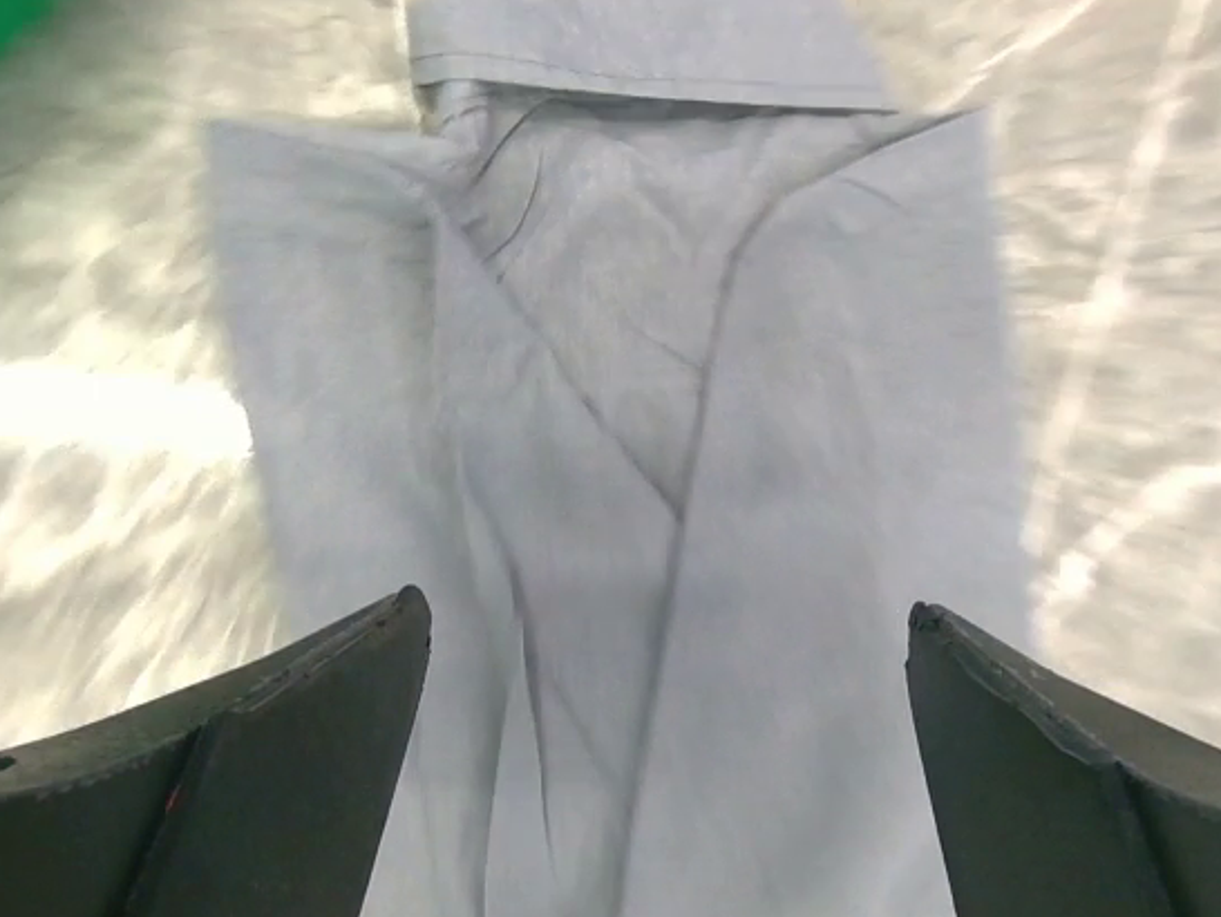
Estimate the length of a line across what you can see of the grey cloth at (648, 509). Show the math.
Physical size ≈ 27.9 cm
Endpoints: (268, 525), (1021, 495)
Size in pixels = sqrt((1021 - 268)^2 + (525 - 495)^2) = 754 px
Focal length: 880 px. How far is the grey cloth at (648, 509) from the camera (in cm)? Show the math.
Depth = focal length * physical size / size in pixels = 880 * 27.9 / 754 = 32.6 cm
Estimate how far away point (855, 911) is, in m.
0.34
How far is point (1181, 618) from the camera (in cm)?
39.6
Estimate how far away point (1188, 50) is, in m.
0.38
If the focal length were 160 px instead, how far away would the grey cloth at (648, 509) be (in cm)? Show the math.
Depth = focal length * physical size / size in pixels = 160 * 27.9 / 754 = 5.9 cm
